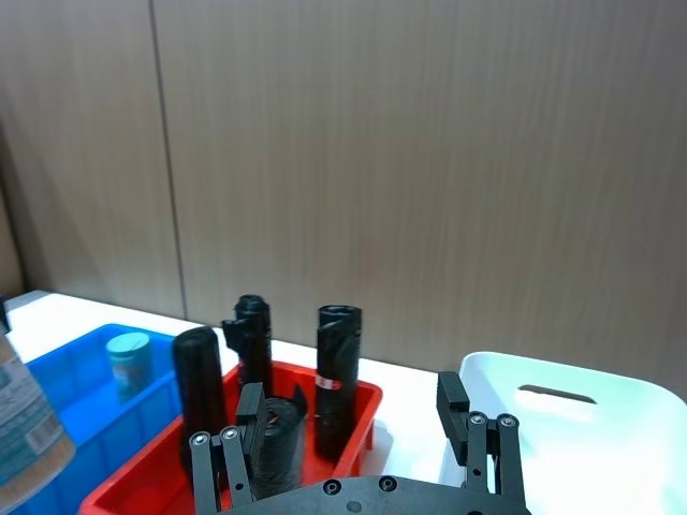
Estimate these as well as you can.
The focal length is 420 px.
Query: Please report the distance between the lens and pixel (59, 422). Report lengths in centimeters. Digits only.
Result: 18.4
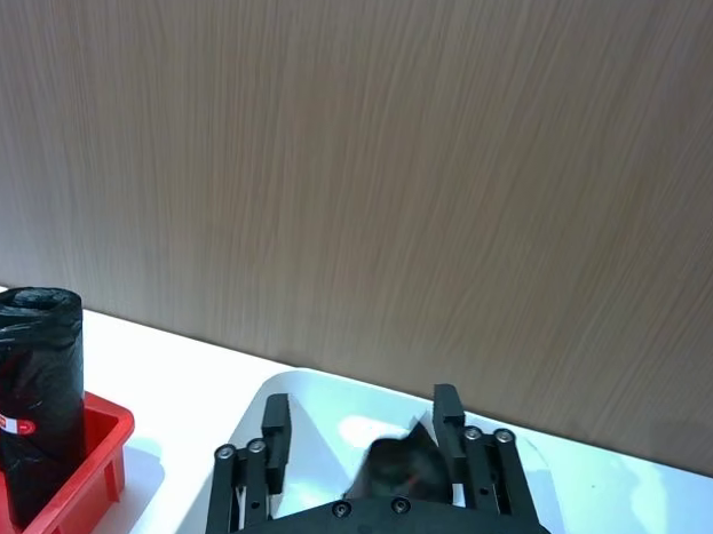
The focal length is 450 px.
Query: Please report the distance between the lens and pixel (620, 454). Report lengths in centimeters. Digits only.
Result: 44.4
